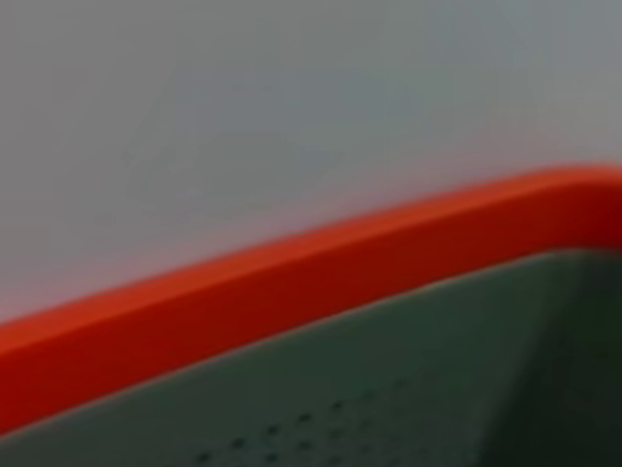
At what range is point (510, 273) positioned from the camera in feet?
1.083

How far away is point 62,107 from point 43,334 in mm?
50

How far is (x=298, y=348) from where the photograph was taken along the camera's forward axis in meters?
0.301

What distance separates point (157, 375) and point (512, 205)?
10.8 cm

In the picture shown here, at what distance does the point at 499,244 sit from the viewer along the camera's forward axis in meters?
0.324

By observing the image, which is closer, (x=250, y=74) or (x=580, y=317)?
(x=250, y=74)

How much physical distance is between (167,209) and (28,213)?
0.107 feet

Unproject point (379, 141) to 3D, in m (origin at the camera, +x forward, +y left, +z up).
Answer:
(0.297, -0.017, 0.023)

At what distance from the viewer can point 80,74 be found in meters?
0.242

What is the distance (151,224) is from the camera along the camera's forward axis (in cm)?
27.1

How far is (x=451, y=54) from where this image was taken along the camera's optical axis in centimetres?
29.7

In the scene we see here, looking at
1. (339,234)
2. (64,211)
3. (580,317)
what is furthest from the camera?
(580,317)

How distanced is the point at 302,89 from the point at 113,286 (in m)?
0.063

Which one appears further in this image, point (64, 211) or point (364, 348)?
point (364, 348)

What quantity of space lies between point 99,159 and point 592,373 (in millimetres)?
173

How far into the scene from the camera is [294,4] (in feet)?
0.860

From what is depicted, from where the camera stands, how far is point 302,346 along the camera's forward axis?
0.302 meters

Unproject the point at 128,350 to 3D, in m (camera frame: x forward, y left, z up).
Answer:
(0.272, 0.041, -0.027)

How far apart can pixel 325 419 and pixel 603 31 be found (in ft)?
0.435

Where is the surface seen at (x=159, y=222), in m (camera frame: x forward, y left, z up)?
(0.272, 0.034, 0.002)

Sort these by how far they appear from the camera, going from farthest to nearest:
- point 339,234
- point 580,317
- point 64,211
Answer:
point 580,317, point 339,234, point 64,211

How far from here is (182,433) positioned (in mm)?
292
